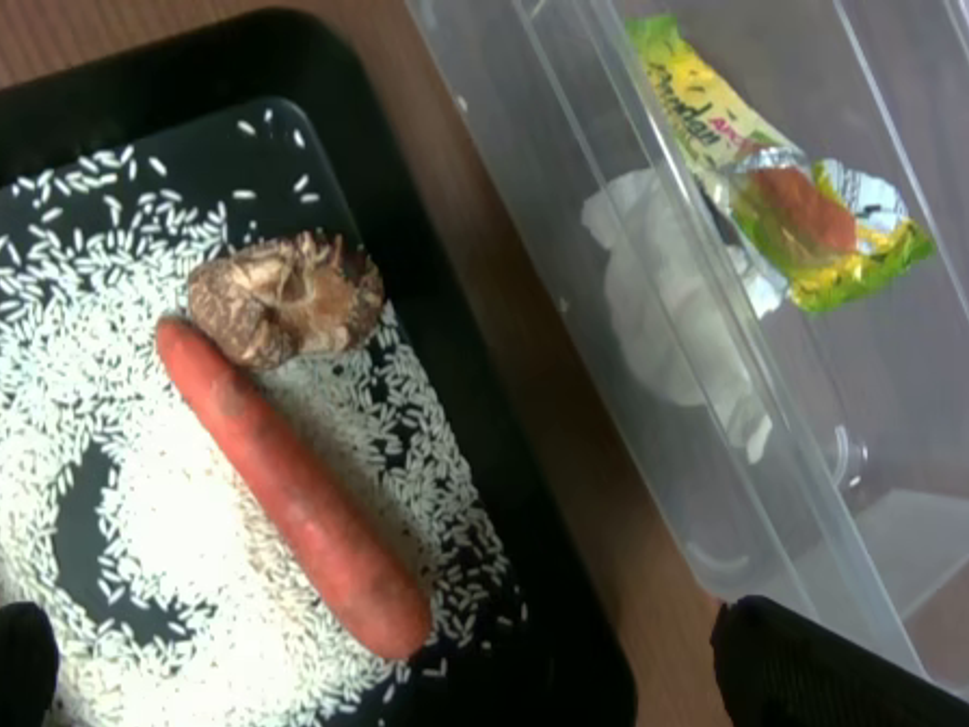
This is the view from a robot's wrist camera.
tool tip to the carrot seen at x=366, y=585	13.1 cm
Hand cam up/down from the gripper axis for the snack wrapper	up
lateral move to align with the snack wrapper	right by 14.4 cm
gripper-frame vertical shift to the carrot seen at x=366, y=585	down by 8.1 cm
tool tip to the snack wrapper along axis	16.1 cm
